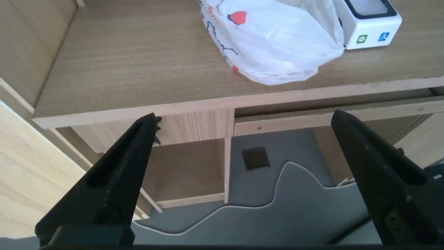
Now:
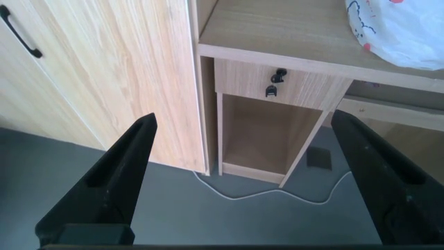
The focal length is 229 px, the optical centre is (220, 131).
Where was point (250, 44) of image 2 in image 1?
[101, 100]
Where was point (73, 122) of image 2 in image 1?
out of view
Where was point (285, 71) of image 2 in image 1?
[159, 117]
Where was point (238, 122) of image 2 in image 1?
[163, 150]
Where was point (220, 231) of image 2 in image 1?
out of view
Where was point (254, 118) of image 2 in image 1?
hidden
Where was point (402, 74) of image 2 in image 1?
[276, 92]
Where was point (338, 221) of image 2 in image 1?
[288, 217]
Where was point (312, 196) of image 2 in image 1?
[259, 200]
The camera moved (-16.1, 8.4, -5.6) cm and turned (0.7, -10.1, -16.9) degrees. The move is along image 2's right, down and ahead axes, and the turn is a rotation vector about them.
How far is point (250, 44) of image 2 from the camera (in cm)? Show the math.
Match in image 1: (101, 100)
Lens distortion: small
Without the rotation = (101, 100) rotated by (-0.7, 10.1, 16.9) degrees = (160, 79)
Disparity in x = 160 - 250 = -90 px
Pixels from centre = 160 - 220 = -60 px
Depth = (focal length × move right - pixels from centre × move ahead) / disparity = (229 × (-16.1) - (-60) × (-5.6)) / (-90) = (-3686.9 - 336) / (-90) = -4022.9 / (-90) = 44.7 cm
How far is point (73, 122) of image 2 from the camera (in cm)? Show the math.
Match in image 1: out of view, so can't triangulate
Depth ≈ 80.6 cm
